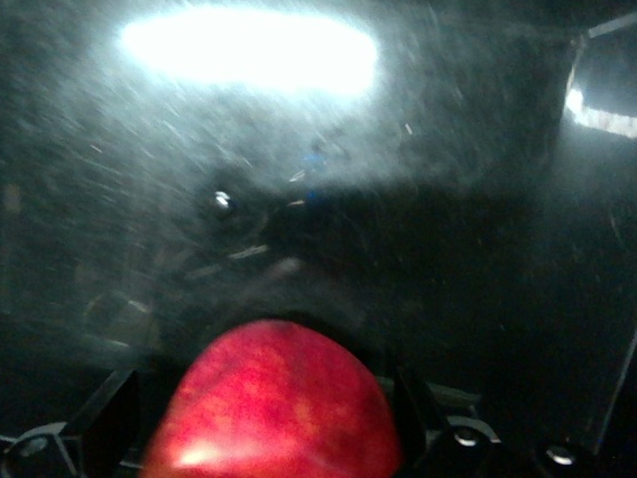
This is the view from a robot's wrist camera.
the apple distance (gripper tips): 6.0 cm
